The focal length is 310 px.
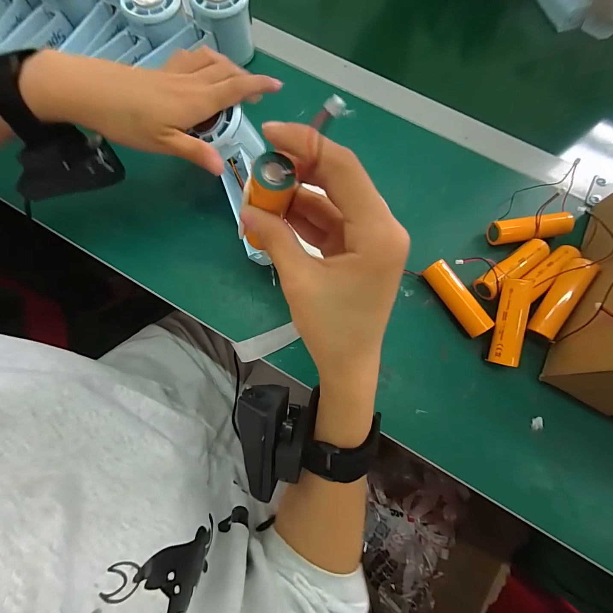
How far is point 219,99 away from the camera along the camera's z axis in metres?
0.243

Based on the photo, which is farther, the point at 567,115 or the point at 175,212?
the point at 567,115

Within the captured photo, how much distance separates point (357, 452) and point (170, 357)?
30.5 cm

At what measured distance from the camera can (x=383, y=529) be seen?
27.78 inches

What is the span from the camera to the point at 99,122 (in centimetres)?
21.8

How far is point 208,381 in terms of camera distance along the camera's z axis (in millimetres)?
401

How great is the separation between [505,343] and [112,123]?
1.114ft

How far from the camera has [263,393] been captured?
19.8cm

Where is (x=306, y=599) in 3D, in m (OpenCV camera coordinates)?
(0.000, 0.190, 0.204)

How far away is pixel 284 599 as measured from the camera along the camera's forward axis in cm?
20.0

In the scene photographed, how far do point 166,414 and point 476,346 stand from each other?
28.2cm

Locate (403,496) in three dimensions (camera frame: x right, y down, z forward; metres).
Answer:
(0.227, 0.446, 0.739)

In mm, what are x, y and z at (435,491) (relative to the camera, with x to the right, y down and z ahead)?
(323, 462, 785)

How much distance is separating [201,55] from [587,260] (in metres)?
0.350

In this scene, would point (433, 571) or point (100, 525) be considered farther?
point (433, 571)

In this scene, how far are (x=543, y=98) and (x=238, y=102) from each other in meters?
0.577

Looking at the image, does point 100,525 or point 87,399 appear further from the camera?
point 87,399

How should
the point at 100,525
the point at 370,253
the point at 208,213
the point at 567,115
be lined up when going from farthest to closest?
the point at 567,115, the point at 208,213, the point at 100,525, the point at 370,253

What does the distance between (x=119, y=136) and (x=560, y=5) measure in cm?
52.6

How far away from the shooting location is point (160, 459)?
0.727 ft

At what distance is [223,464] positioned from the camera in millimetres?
344

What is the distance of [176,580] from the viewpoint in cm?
16.2

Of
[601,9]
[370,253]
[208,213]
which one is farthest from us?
[601,9]
